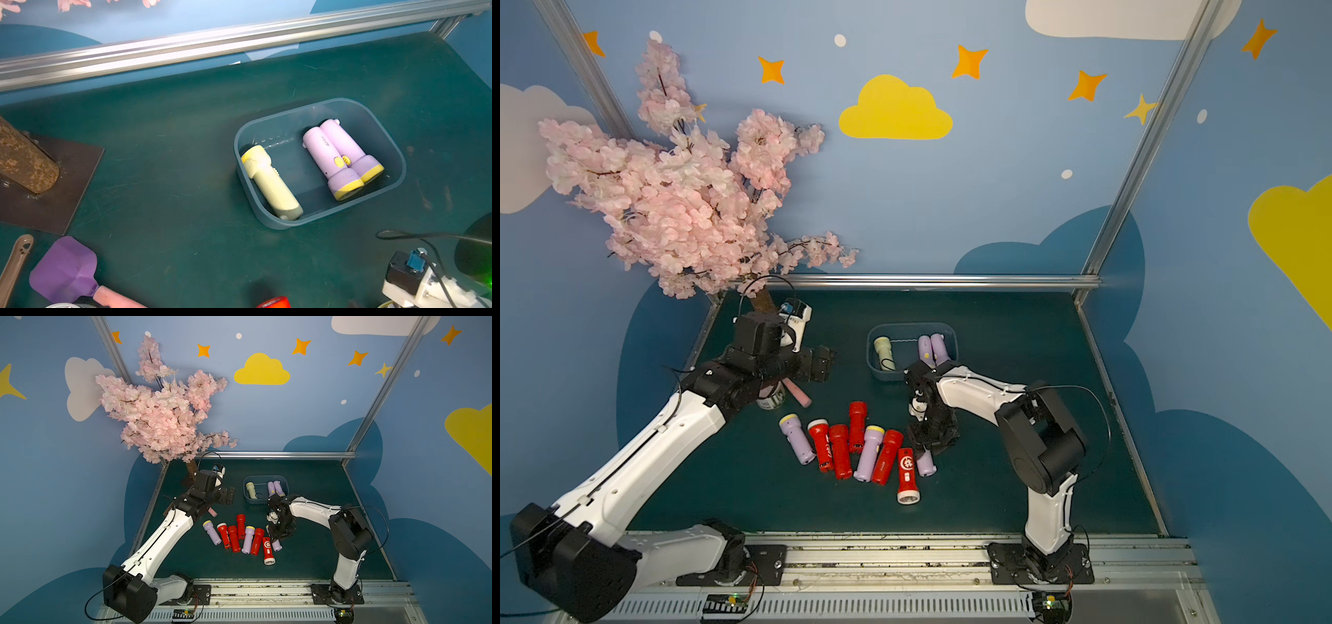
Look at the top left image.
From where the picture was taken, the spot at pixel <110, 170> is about 35.5 cm away.
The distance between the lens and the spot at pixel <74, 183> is 33.3 cm.
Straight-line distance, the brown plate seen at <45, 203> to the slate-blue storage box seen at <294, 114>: 40.1 cm.
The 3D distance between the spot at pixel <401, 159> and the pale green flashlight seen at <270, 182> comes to 19.5 cm.
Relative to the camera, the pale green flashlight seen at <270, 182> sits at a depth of 33.9 cm.
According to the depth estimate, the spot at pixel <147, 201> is 34.0 cm from the camera.
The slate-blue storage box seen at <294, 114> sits 38.9 cm from the camera.
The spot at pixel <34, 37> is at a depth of 35.6 cm.
